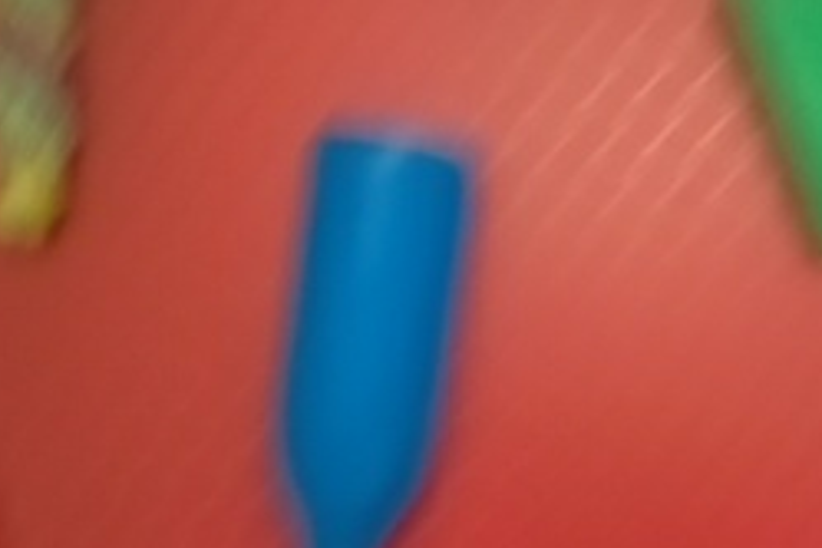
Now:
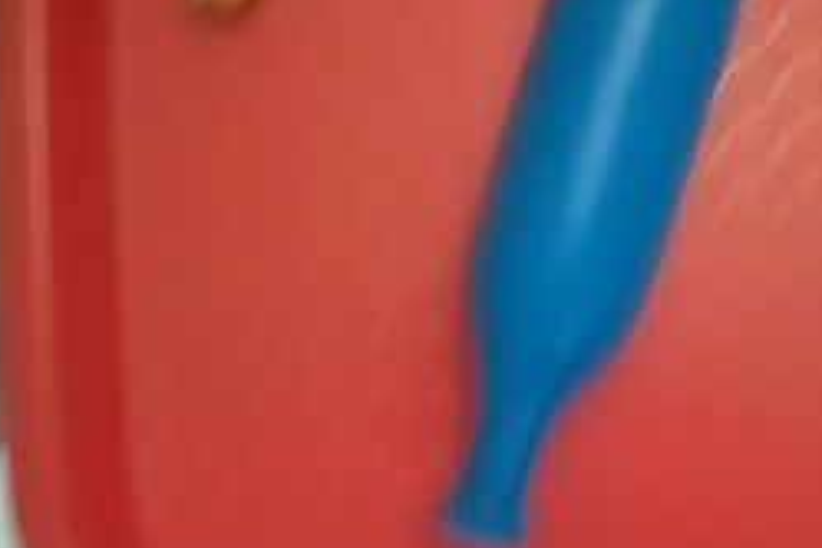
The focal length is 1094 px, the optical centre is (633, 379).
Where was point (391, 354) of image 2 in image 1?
[231, 519]
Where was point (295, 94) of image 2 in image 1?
[114, 302]
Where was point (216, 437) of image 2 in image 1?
out of view
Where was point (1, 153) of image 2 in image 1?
out of view
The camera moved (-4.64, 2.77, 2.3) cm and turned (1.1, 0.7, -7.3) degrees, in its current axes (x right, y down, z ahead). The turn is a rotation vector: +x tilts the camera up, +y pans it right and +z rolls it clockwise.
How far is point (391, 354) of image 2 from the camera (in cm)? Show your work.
In image 1: (231, 519)
Lens distortion: small
Corrected for the turn = (231, 519) rotated by (-1.1, -0.7, 7.3) degrees = (199, 488)
Shift in x = 199 - 391 = -192 px
Pixels from centre = 199 - 633 = -434 px
Depth = (focal length * move right - pixels from centre * move ahead) / shift = (1094 * (-4.64) - (-434) * 2.3) / (-192) = (-5076.16 - (-998.2)) / (-192) = -4077.96 / (-192) = 21.2 cm
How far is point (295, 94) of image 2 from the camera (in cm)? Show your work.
In image 1: (114, 302)
Lens distortion: too large to triangulate
Estimated depth ~ 20.3 cm
